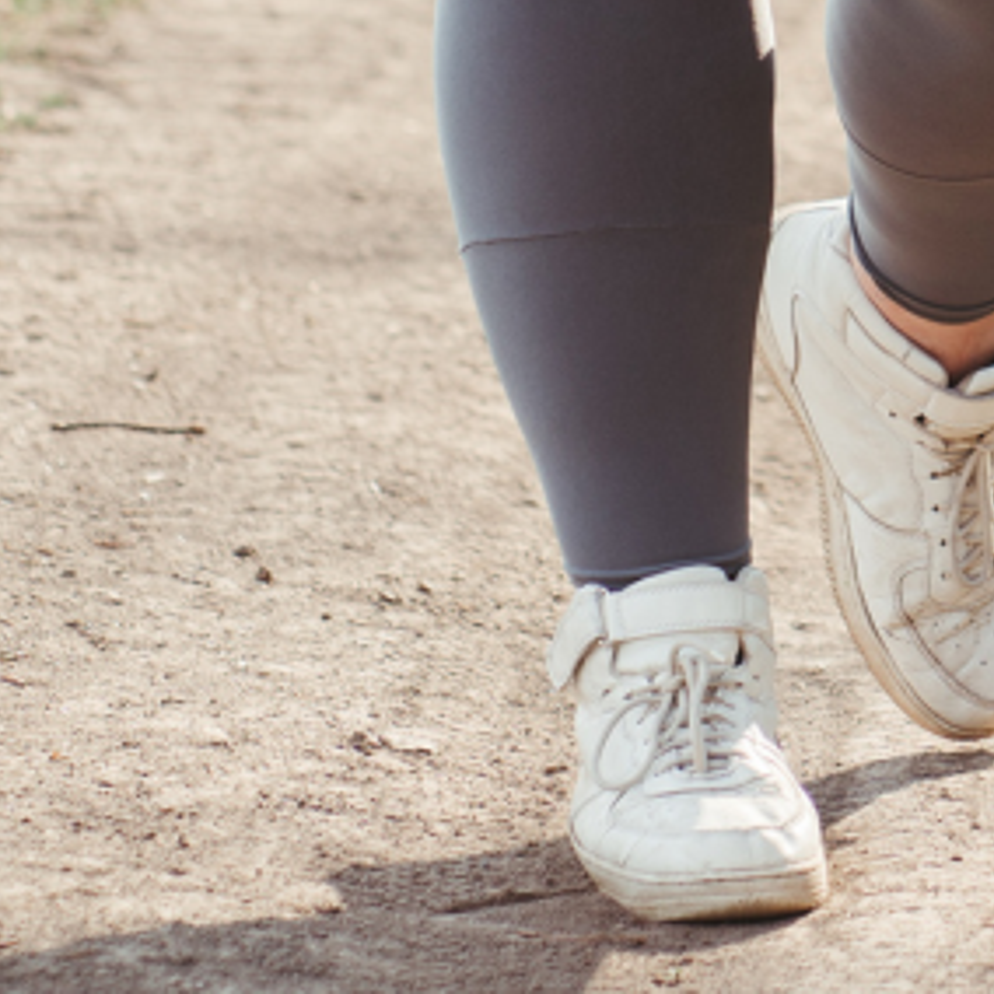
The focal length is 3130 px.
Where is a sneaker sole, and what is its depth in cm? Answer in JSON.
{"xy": [841, 554], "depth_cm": 136.0}
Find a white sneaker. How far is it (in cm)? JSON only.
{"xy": [908, 481], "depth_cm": 134.1}
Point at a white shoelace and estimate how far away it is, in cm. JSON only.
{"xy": [988, 488], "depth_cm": 135.7}
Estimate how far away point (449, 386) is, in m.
1.744
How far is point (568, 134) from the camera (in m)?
1.204
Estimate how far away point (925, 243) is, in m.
1.276
